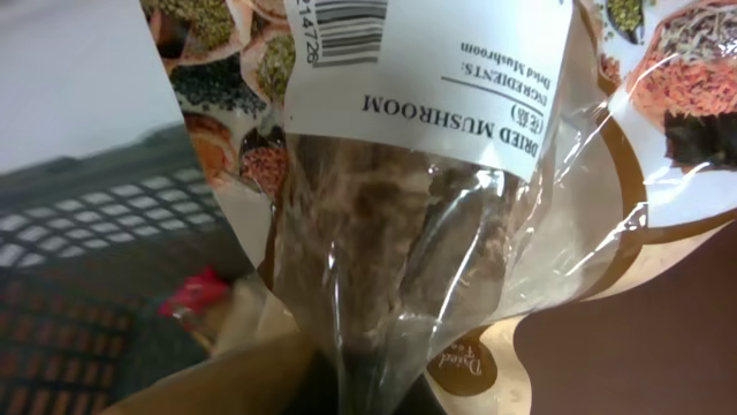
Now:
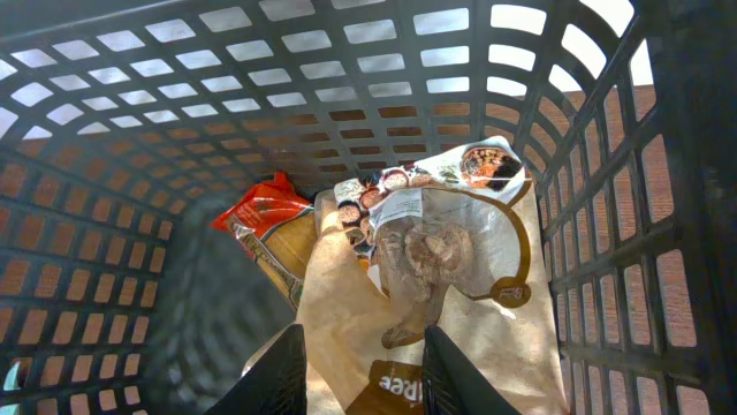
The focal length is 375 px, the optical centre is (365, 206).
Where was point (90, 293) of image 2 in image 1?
[61, 374]
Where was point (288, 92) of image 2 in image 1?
[201, 214]
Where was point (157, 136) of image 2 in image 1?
[118, 251]
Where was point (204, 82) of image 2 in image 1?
[148, 214]
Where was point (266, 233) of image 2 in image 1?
[199, 312]
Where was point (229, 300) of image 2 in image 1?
[173, 370]
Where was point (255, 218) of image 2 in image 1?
[190, 302]
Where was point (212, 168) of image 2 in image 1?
[159, 270]
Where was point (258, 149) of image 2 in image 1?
[189, 252]
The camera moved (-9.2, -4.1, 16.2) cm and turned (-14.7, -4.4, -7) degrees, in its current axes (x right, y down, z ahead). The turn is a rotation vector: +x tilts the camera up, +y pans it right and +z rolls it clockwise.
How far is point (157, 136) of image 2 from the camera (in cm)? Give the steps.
Same point in image 1: (118, 251)
Lens distortion: small
With the camera's turn undone = (118, 251) rotated by (14.7, 4.4, 7) degrees = (157, 127)
Shift in y = 127 - 136 = -9 px, too small to triangulate
Depth by eye: about 30.9 cm
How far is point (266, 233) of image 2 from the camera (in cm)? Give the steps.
Same point in image 1: (199, 312)
Lens distortion: small
With the camera's turn undone = (199, 312) rotated by (14.7, 4.4, 7) degrees = (232, 194)
Shift in y = 194 - 233 = -39 px
Pixels from centre = 194 - 206 = -12 px
Depth = (focal length * move down - pixels from centre * move ahead) / shift = (375 * (-4.1) - (-12) * 16.2) / (-39) = (-1537.5 - (-194.4)) / (-39) = -1343.1 / (-39) = 34.4 cm
